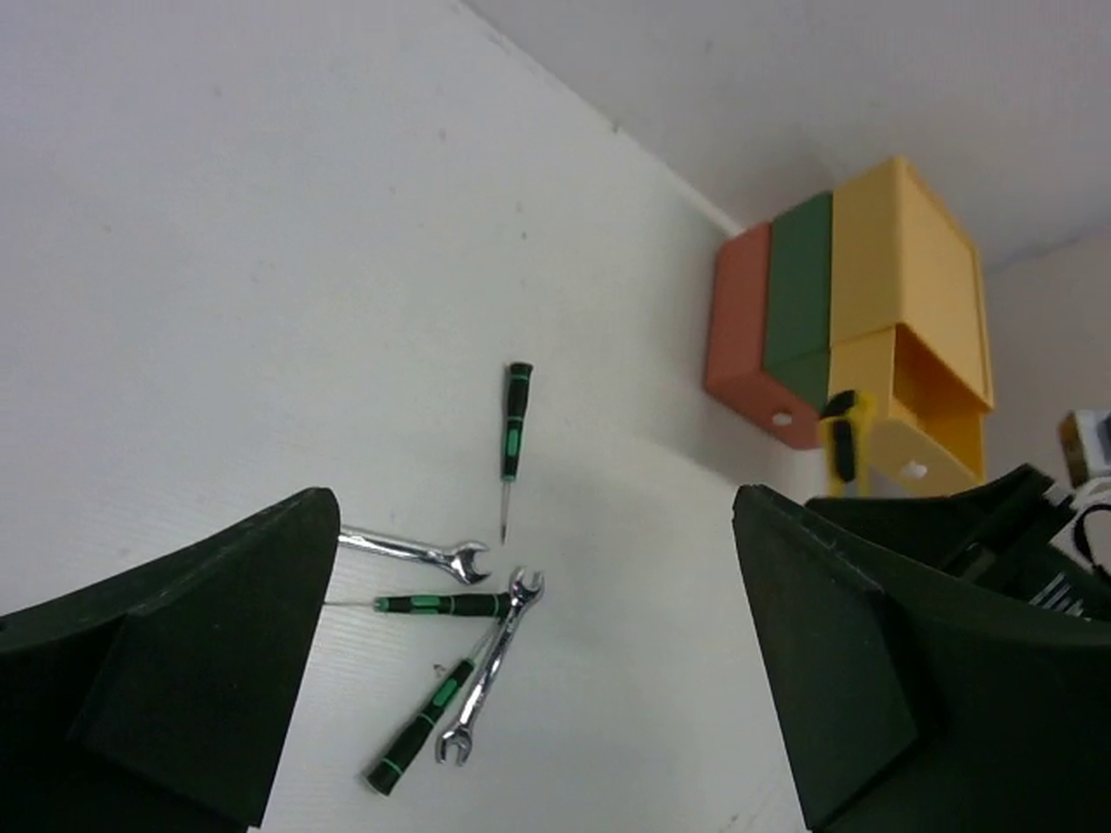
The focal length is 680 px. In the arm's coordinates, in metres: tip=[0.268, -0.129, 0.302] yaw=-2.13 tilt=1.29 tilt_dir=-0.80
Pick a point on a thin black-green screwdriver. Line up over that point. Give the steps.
Thin black-green screwdriver: pixel (518, 373)
Going straight down, the gripper lands at: (200, 590)
Gap right in the picture: about 0.212 m
Gap up in the picture: about 0.182 m
Picture right, in the arm's axes = (cos(yaw), sin(yaw)) = (cos(-2.13), sin(-2.13)) = (-0.531, -0.848)
Picture up, in the arm's axes = (-sin(yaw), cos(yaw)) = (0.848, -0.531)
Move = gap right * picture right + gap up * picture up = 0.212 * (-0.531, -0.848) + 0.182 * (0.848, -0.531) = (0.042, -0.276) m
New position = tip + move = (0.268, -0.129) + (0.042, -0.276) = (0.310, -0.405) m
Distance to move = sqrt(0.042^2 + (-0.276)^2) = 0.279 m
Lined up before moving (within 0.02 m)? 0.279 >= 0.02, so no
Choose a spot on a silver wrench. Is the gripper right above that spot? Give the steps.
Silver wrench: pixel (523, 594)
Going straight down, the gripper lands at: (200, 590)
Gap right in the picture: about 0.224 m
Gap up in the picture: about 0.008 m
Picture right, in the arm's axes = (cos(yaw), sin(yaw)) = (cos(-2.13), sin(-2.13)) = (-0.531, -0.848)
Picture up, in the arm's axes = (-sin(yaw), cos(yaw)) = (0.848, -0.531)
Move = gap right * picture right + gap up * picture up = 0.224 * (-0.531, -0.848) + 0.008 * (0.848, -0.531) = (-0.112, -0.194) m
New position = tip + move = (0.268, -0.129) + (-0.112, -0.194) = (0.156, -0.323) m
Distance to move = sqrt((-0.112)^2 + (-0.194)^2) = 0.224 m
Lined up (within 0.02 m)? 0.224 >= 0.02, so no
